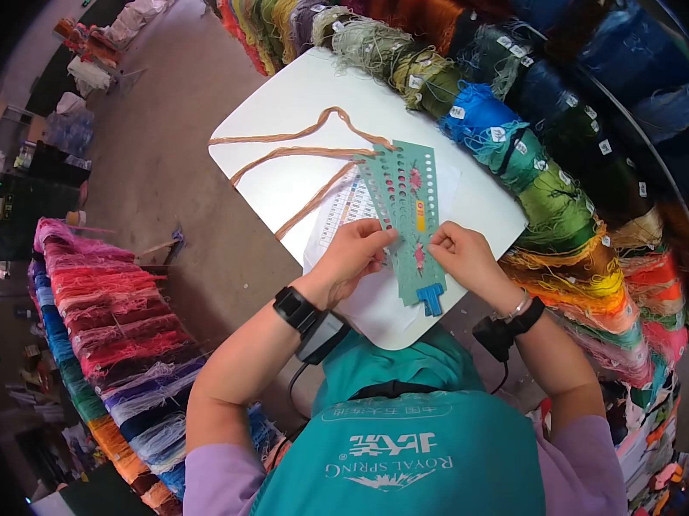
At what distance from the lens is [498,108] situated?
12.14 inches

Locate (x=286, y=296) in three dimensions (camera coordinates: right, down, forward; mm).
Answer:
(-68, 45, 305)

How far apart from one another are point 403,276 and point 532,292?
1.252 feet

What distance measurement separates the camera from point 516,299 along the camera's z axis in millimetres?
296

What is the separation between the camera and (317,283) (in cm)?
30.7

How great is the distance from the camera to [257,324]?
0.962 ft

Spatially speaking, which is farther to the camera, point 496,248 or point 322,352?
point 496,248

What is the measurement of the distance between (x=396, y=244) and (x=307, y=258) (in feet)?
0.482

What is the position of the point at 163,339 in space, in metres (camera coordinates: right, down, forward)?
(-0.743, 0.324, 0.864)

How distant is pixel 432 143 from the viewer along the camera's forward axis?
42.3 centimetres

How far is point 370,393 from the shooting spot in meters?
0.336

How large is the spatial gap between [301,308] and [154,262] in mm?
1936

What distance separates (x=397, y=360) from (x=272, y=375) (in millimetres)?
206

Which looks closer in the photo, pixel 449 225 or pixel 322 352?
pixel 322 352

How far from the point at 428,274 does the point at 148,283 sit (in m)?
1.218

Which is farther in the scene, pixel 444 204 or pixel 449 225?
pixel 444 204

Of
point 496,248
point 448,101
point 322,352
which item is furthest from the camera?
point 496,248

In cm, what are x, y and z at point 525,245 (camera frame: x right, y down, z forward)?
(33.5, -2.6, 41.0)

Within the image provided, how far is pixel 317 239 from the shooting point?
44.0 centimetres

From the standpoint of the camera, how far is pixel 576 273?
1.054ft

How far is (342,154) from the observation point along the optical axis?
0.421m

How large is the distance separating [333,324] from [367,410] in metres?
0.103

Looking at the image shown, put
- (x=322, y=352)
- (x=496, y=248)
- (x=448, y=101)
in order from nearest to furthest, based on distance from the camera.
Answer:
(x=322, y=352)
(x=448, y=101)
(x=496, y=248)
